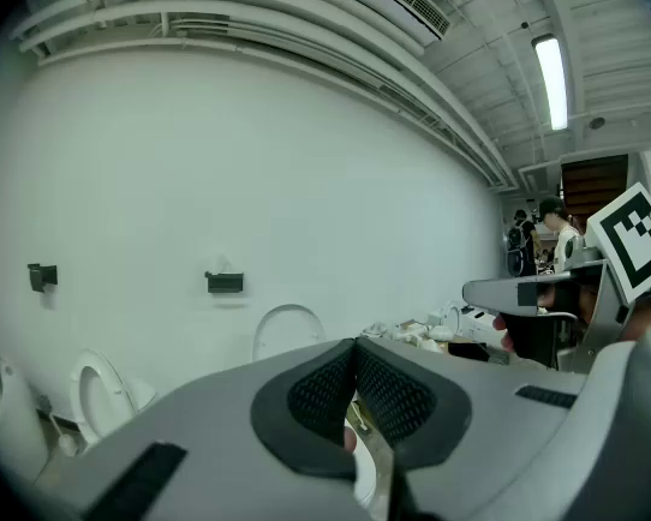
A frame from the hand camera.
Prompt: I'm trying to figure out how much farther back pixel (x=393, y=209) is than pixel (x=256, y=211). Any idea in centimeters? Leave out the unit.
Response: 37.6

Prompt: What's the camera's distance to pixel (x=370, y=193) in centimeters? Leave out the unit.
Response: 115.8

Prompt: Now find how far pixel (x=505, y=185) is from pixel (x=496, y=253). (in centimeters) Leave out the unit.
Response: 126.3

